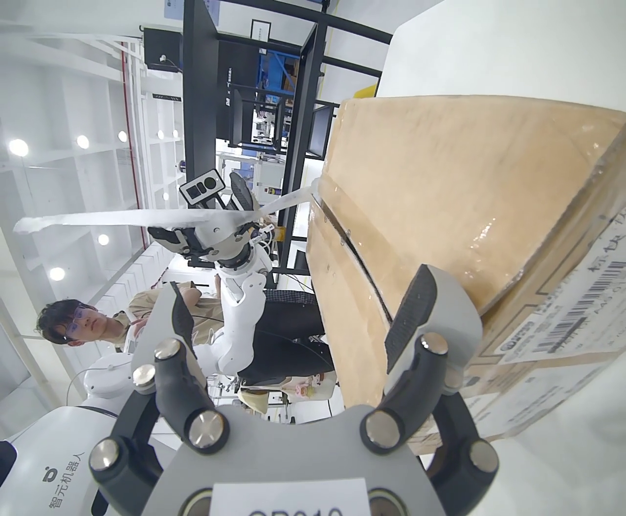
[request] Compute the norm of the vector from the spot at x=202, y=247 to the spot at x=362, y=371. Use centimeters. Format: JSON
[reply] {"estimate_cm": 24.7}
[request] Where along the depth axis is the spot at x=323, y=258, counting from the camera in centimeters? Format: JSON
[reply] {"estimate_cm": 29.0}
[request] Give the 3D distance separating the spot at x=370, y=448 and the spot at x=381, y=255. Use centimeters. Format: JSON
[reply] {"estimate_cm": 10.7}
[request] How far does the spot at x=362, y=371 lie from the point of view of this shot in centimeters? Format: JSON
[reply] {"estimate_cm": 15.7}
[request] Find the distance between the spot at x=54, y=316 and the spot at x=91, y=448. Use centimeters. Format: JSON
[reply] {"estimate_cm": 85.9}
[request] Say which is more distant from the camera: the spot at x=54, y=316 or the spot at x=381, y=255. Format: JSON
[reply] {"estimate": "spot at x=54, y=316"}
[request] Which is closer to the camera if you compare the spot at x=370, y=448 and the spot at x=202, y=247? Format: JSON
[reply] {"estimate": "spot at x=370, y=448"}
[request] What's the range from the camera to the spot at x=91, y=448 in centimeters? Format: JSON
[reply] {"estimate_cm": 33.9}
